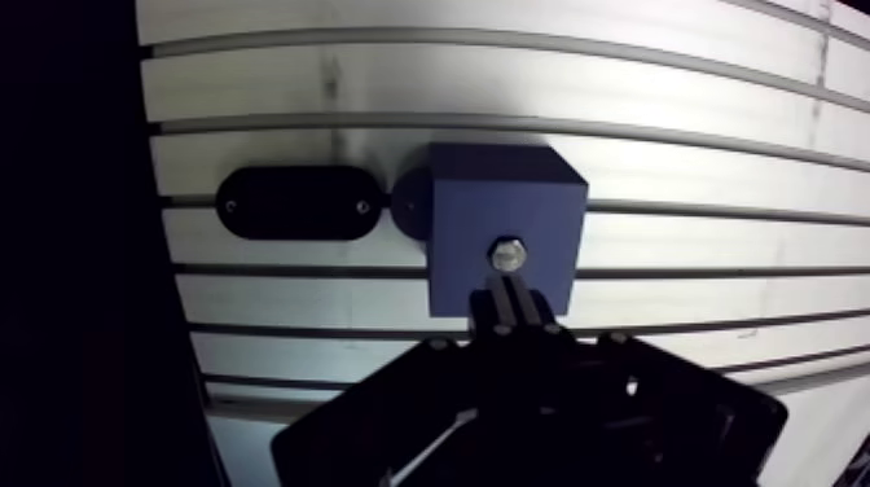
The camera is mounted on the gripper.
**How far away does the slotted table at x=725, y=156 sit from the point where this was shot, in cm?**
28.8 cm or so.

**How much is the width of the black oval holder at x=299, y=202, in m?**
That'd be about 0.045 m.

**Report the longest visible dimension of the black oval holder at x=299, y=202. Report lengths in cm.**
My estimate is 10.8 cm.

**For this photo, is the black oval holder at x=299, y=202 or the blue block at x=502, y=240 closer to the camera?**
The nearer one is the blue block.

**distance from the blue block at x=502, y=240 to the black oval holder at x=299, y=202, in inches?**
Close to 4.9 in.

